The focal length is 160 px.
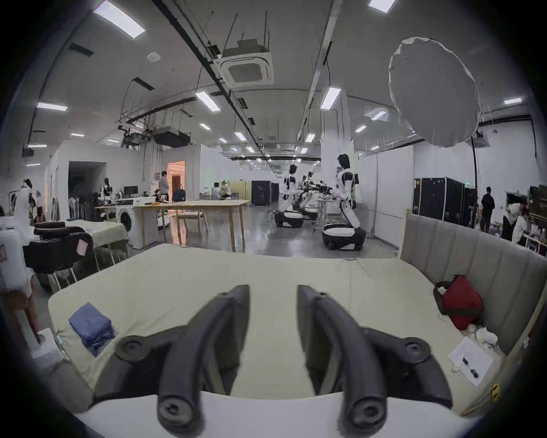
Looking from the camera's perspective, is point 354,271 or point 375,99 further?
point 375,99

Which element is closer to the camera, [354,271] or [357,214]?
[354,271]

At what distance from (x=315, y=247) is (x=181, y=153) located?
284.56 inches

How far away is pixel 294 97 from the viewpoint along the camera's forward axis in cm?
533.4

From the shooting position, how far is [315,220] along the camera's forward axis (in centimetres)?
484.6

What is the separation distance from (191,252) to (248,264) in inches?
19.29

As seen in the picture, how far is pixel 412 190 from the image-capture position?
190.4 cm

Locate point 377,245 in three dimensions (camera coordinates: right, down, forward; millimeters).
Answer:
(1892, 482, 2517)

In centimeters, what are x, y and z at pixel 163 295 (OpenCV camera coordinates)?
(-49.6, 34.3, 56.3)

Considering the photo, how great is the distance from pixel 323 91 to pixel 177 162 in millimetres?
6979

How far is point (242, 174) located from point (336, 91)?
615.6cm

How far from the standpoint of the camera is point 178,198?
2365 millimetres

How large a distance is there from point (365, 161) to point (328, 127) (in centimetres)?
293.0

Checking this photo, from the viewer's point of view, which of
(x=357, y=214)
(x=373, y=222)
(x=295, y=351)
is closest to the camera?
(x=295, y=351)

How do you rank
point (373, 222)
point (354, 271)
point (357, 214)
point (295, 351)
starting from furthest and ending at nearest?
point (357, 214), point (373, 222), point (354, 271), point (295, 351)

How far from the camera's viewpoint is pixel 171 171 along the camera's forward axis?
6617 millimetres

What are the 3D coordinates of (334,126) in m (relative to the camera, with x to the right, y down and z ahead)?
(2.300, -3.522, 5.196)

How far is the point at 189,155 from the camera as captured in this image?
638.0 cm

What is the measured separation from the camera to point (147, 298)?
519 mm

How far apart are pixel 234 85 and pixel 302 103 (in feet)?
13.837

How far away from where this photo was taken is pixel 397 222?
2.256 meters

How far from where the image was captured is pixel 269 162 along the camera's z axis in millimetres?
7919

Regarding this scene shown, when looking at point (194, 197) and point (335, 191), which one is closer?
point (335, 191)
